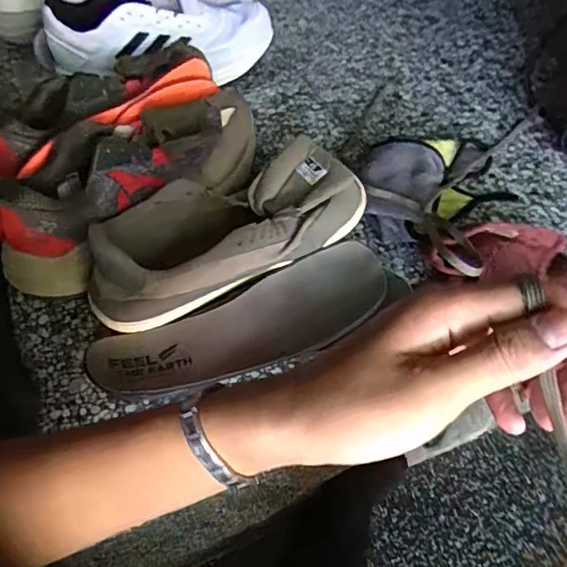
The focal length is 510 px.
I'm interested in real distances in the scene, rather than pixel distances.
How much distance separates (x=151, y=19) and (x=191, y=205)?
1.084 feet

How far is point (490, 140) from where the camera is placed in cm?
62.4

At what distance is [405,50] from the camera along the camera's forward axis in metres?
0.776

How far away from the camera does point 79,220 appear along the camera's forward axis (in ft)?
1.484

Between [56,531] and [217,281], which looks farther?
[217,281]

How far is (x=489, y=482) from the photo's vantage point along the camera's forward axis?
21.13 inches

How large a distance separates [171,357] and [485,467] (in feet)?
1.196

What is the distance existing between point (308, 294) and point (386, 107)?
0.327 metres

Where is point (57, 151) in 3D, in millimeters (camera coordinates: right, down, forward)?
(-216, -123, 506)

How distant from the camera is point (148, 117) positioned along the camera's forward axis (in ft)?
1.771

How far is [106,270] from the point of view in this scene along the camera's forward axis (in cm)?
41.2

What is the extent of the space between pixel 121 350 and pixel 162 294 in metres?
0.061

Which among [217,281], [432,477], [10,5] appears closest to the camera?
[217,281]

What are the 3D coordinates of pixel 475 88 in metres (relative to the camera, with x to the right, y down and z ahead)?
(0.252, -0.252, 0.702)

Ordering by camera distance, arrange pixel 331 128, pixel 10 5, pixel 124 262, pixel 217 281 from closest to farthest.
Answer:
pixel 124 262 → pixel 217 281 → pixel 331 128 → pixel 10 5

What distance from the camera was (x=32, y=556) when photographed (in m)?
0.262

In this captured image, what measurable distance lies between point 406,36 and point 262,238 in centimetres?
51.2

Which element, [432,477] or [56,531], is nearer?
[56,531]

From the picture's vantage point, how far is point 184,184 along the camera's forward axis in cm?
48.4

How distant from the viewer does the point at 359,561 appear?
47.1 cm

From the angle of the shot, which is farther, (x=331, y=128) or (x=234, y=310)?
(x=331, y=128)

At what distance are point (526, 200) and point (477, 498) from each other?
0.326 meters

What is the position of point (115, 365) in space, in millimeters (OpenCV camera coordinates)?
(-147, 74, 444)
